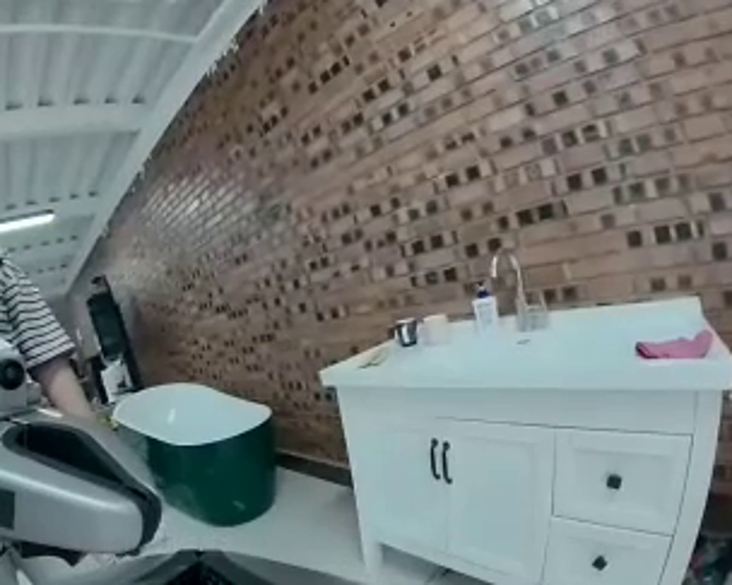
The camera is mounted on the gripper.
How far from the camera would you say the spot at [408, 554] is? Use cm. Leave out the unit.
128.6
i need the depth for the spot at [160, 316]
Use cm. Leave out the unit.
295.7
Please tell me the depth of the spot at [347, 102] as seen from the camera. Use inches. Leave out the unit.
64.3
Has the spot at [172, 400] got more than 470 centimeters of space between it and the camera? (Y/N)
N
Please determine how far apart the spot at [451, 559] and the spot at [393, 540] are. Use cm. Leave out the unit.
22.3
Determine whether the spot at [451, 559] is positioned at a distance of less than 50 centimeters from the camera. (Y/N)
N
